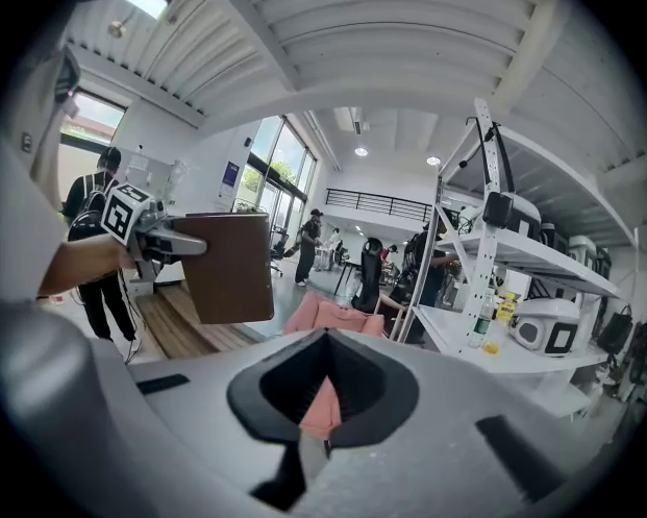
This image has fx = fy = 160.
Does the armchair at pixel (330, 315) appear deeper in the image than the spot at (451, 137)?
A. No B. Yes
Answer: A
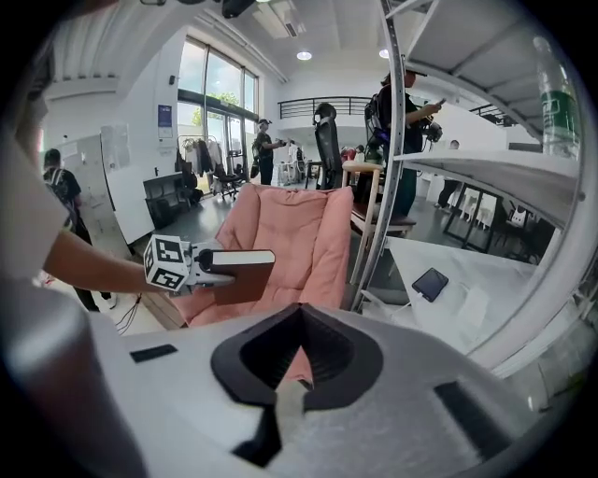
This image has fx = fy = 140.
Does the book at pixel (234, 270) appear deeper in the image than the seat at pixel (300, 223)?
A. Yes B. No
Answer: B
